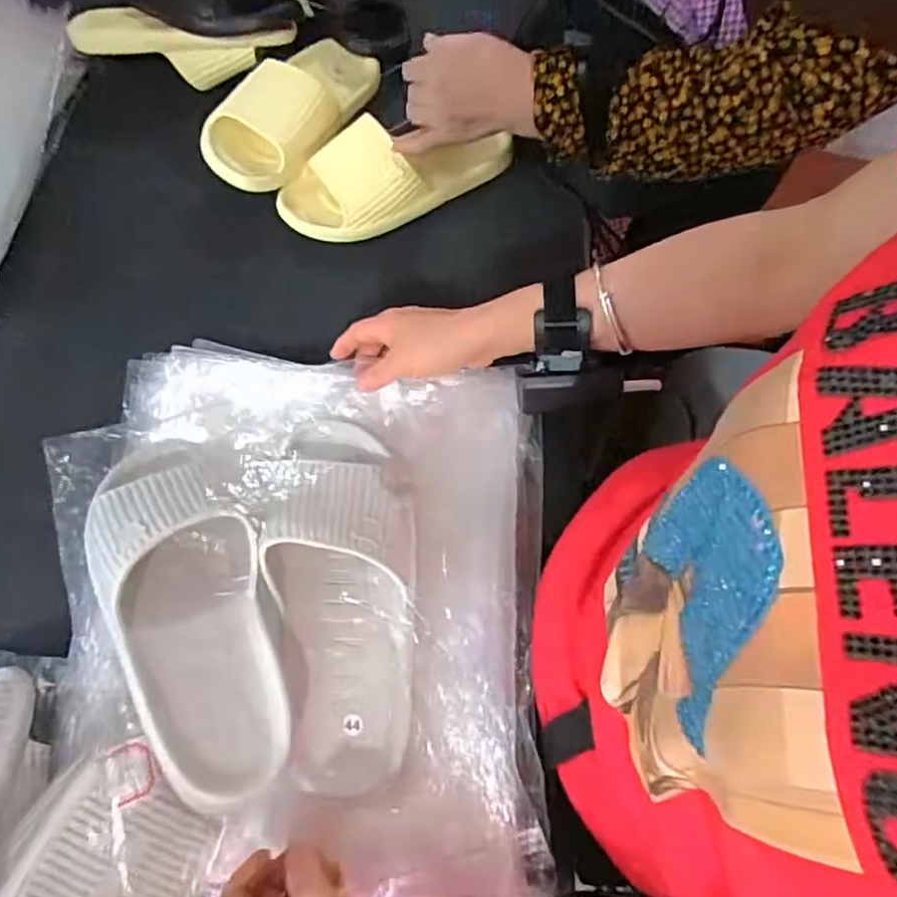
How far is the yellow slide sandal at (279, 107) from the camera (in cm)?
68.2
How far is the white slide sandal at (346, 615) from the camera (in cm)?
45.3
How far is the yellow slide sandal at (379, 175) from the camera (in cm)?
65.3
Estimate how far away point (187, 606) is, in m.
0.402
